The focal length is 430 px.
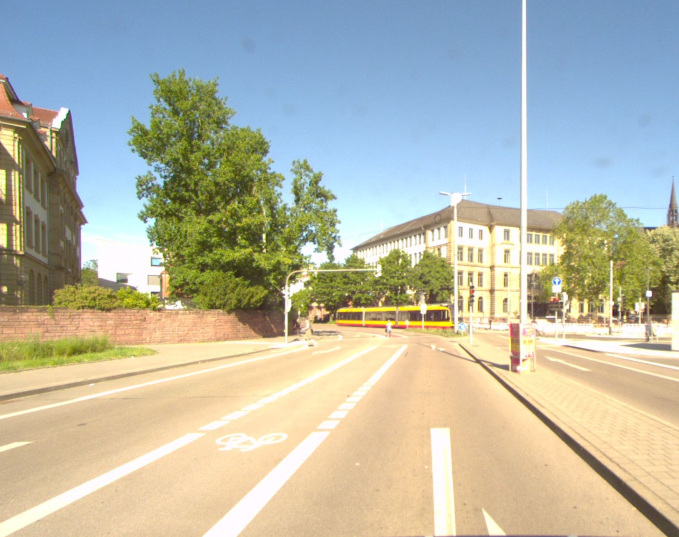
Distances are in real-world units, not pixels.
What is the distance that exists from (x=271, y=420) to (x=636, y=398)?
7.04 m

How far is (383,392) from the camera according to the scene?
9662mm

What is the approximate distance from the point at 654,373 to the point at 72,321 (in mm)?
27860

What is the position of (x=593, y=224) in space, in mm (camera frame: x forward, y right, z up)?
(57033, 37166, 6872)

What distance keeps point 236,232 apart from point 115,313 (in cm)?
1099

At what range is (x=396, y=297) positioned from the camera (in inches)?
3103

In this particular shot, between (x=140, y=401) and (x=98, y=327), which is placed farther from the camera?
(x=98, y=327)

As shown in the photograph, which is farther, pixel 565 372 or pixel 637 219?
pixel 637 219

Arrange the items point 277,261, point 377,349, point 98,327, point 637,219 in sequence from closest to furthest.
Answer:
point 377,349
point 98,327
point 277,261
point 637,219

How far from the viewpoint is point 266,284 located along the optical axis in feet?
116

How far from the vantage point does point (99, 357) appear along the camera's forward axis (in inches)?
734

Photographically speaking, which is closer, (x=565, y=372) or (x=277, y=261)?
(x=565, y=372)

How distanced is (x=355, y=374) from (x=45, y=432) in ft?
25.2

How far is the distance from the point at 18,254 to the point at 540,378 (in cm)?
3759

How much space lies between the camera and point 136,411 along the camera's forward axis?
9.28 meters

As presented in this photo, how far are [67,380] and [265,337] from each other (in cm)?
2404

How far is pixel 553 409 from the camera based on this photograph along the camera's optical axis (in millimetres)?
6265

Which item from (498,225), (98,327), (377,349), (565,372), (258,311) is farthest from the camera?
(498,225)

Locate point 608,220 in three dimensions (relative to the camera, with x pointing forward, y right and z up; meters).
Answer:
(61.73, 42.84, 7.97)

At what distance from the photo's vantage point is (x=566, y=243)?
6887cm

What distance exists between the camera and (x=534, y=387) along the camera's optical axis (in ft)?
27.5

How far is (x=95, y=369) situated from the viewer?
16.1 meters

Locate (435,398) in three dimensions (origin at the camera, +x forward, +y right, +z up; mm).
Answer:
(8449, 2049, -2717)
